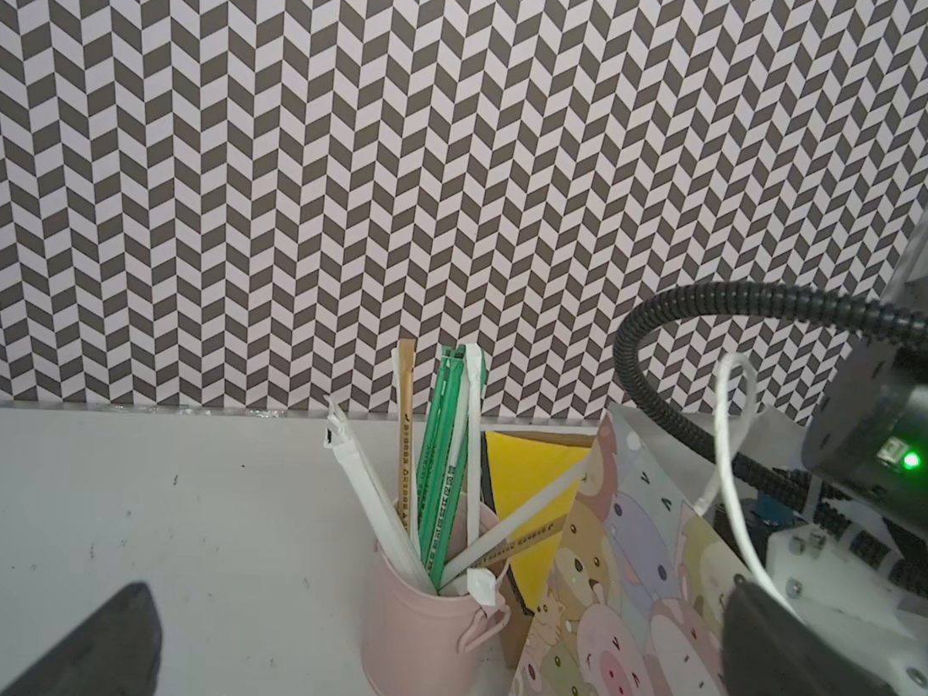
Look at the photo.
Operator: Which way should the wrist camera pan, right or left, to push the cartoon-printed paper bag at (650, 590) out of the image soonest?
Robot: left
Operator: If the robot kept only the left half of the image, would the part of the cartoon-printed paper bag at (650, 590) still be visible?
Robot: no
